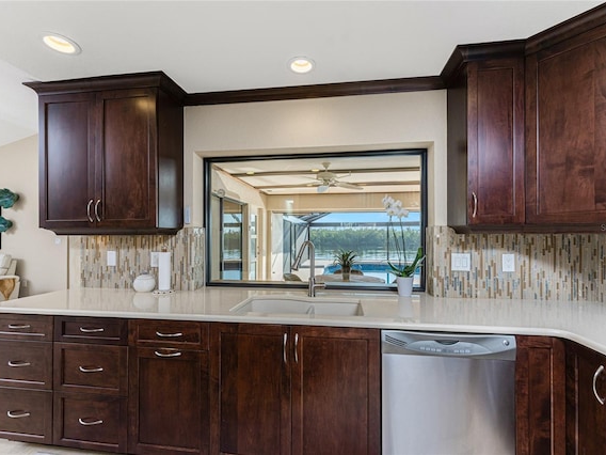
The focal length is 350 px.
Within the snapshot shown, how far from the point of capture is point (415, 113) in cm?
239

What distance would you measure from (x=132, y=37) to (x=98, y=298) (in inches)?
63.1

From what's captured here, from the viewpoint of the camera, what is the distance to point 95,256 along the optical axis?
2.75 metres

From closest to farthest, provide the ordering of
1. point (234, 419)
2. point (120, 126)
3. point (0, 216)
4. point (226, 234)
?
point (234, 419) < point (120, 126) < point (226, 234) < point (0, 216)

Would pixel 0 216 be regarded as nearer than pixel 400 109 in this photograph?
No

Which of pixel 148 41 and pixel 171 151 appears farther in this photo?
pixel 171 151

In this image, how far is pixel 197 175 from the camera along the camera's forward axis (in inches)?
108

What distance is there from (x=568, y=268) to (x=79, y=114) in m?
3.32

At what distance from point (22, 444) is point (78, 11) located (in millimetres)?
2467

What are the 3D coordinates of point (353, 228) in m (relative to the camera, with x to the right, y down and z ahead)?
(0.38, 0.00, 2.70)

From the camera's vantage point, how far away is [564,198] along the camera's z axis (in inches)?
71.2

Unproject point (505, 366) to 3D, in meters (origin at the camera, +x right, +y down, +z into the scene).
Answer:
(0.93, 0.64, 1.64)

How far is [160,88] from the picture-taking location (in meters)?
2.31

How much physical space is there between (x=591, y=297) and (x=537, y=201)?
0.78 meters

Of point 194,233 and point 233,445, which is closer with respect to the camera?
point 233,445

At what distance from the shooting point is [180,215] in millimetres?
2621

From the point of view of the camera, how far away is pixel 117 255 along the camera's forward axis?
8.92ft

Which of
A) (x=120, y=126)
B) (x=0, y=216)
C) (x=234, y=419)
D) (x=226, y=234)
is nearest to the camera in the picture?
(x=234, y=419)

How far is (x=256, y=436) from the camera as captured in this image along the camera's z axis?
72.4 inches

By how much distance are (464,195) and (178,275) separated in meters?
2.03

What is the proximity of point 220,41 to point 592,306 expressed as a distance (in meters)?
2.55

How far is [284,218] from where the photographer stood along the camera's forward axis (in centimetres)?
282

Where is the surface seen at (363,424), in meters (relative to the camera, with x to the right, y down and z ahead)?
(0.30, 0.97, 1.75)
